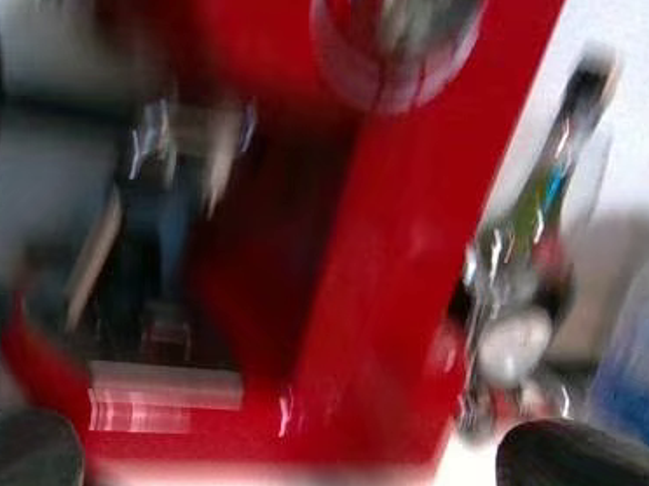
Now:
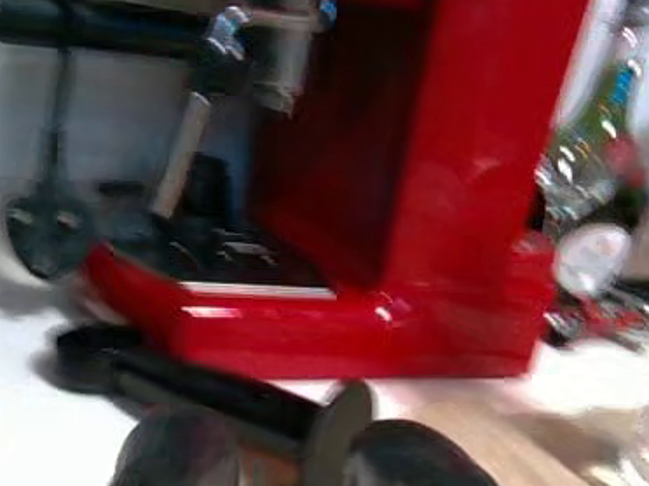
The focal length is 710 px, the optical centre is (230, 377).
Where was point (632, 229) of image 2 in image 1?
[555, 320]
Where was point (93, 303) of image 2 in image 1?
[4, 375]
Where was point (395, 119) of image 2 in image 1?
[313, 229]
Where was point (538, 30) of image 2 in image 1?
[455, 163]
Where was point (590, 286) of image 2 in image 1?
[510, 372]
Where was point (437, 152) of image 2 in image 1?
[349, 268]
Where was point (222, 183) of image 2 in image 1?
[153, 251]
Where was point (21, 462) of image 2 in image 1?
out of view
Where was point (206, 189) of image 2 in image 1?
[136, 256]
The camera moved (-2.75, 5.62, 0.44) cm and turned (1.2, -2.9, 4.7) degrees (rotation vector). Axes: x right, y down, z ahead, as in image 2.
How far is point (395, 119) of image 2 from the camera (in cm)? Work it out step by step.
Same point in image 1: (313, 229)
Lens distortion: small
Corrected for the turn = (313, 229) rotated by (-1.2, 2.9, -4.7) degrees = (337, 236)
Parallax in y = 236 - 119 = 117 px
Pixels from centre = 236 - 377 = -141 px
Depth = (focal length × move down - pixels from centre × move ahead) / parallax = (710 × 5.62 - (-141) × 0.44) / 117 = (3990.2 - (-62.04)) / 117 = 4052.24 / 117 = 34.6 cm
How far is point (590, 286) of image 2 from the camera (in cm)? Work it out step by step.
Same point in image 1: (510, 372)
Lens distortion: small
Corrected for the turn = (510, 372) rotated by (-1.2, 2.9, -4.7) degrees = (552, 362)
Parallax in y = 362 - 286 = 76 px
Pixels from centre = 362 - 377 = -15 px
Depth = (focal length × move down - pixels from centre × move ahead) / parallax = (710 × 5.62 - (-15) × 0.44) / 76 = (3990.2 - (-6.6)) / 76 = 3996.8 / 76 = 52.6 cm
